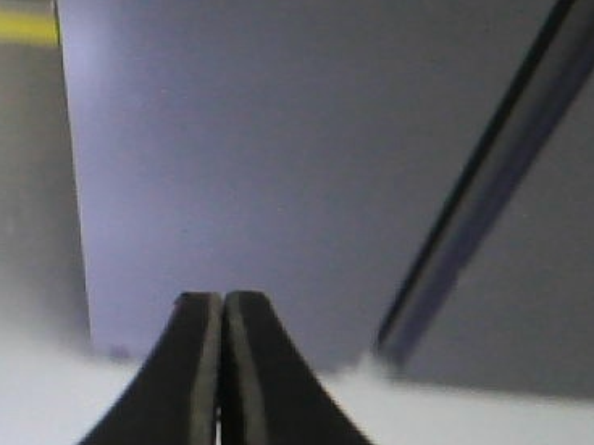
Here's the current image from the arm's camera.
Operator: How far from the camera would you say the point at x=535, y=174 is?
Robot: 75.0 centimetres
Operator: How far from the camera would you say the point at x=478, y=208 is?
Robot: 82.2 centimetres
Operator: How far from the camera would you say the point at x=305, y=276 is?
Robot: 92.6 centimetres
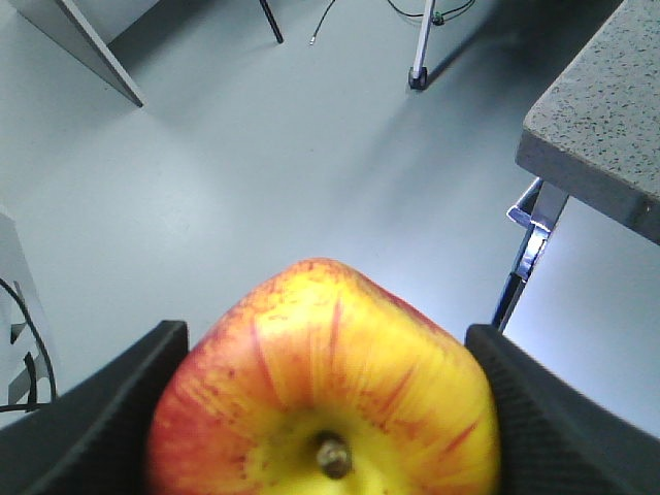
Operator: How far from the camera would you say the point at x=145, y=225 is?
Robot: 135.6 centimetres
Operator: How far from the camera would you say the point at x=368, y=54 is?
Robot: 147.1 centimetres
Operator: How far from the camera would you say the point at x=232, y=244 is?
Robot: 128.3 centimetres
